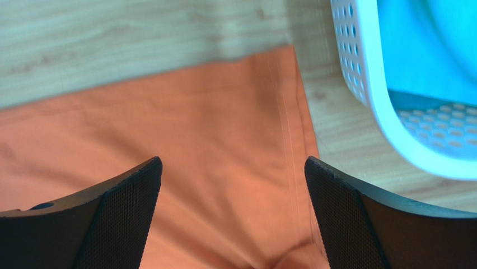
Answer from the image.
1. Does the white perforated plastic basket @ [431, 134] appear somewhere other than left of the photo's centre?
yes
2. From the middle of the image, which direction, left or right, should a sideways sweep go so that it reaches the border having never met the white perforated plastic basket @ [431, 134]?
left
